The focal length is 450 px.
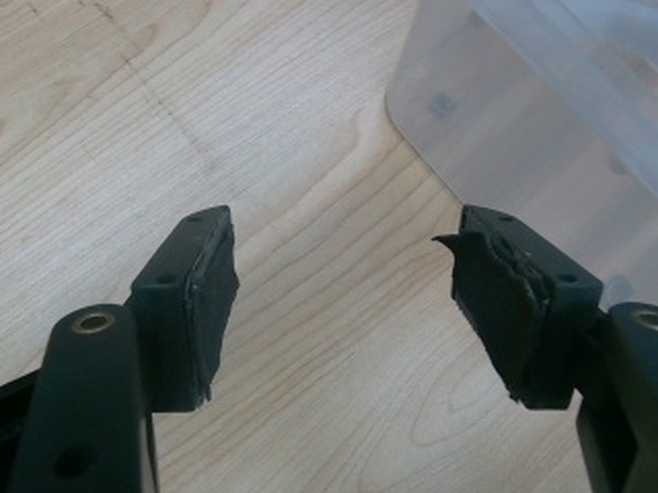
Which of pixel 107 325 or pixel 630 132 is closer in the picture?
pixel 107 325

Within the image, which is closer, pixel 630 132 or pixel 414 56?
pixel 630 132

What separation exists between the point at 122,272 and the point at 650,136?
190 millimetres

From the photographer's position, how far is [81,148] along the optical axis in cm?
19.9

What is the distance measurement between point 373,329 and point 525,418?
2.97 inches

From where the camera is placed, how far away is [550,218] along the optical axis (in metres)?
0.170

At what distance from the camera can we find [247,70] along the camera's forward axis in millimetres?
215

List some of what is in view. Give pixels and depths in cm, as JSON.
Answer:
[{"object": "box wall", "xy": [601, 114], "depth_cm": 11.7}]

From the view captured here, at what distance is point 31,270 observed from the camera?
0.612 ft

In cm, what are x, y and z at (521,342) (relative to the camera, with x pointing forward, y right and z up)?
(8.4, 3.6, -1.8)

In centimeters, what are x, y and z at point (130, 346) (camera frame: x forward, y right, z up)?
(6.7, -3.0, -1.5)

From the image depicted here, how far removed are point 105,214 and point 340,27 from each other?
0.145 meters

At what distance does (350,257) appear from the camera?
0.201 meters

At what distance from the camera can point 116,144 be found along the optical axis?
0.201 m

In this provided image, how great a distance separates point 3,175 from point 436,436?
0.222m

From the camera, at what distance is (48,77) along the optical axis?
20.5cm

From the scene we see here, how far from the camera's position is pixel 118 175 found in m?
0.198

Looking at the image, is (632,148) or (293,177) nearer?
(632,148)
